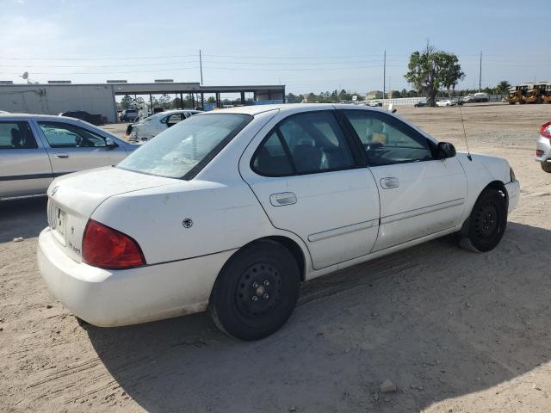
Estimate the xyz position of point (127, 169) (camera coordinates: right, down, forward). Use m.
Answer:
(-1.15, -0.29, 3.50)

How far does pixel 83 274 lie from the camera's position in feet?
8.63

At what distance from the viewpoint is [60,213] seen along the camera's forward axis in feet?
10.3

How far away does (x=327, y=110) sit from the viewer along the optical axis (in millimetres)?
3705

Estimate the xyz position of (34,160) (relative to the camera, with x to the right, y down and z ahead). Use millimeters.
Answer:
(-3798, -727, 7074)

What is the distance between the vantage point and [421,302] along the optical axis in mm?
3668

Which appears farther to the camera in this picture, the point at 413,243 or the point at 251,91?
the point at 251,91

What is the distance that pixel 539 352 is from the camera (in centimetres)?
294

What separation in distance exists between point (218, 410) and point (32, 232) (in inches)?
189

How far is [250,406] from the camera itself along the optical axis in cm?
252

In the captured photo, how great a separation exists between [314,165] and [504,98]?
3266 inches

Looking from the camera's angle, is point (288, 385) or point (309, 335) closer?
point (288, 385)

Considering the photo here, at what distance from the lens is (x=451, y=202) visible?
13.9 ft

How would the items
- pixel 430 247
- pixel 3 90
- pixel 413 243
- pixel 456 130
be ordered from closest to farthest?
pixel 413 243
pixel 430 247
pixel 456 130
pixel 3 90

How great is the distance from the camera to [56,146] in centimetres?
735

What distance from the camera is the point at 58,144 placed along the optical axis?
24.3 feet

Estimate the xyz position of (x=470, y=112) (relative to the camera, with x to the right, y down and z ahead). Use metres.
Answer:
(18.79, -9.08, 43.19)

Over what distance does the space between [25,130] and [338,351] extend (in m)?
6.42

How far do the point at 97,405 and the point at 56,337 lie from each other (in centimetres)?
97

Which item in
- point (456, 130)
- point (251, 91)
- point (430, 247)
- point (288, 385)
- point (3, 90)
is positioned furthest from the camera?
point (251, 91)

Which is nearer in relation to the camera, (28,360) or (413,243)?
(28,360)

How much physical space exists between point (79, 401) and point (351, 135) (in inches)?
107

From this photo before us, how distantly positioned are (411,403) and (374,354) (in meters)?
0.50
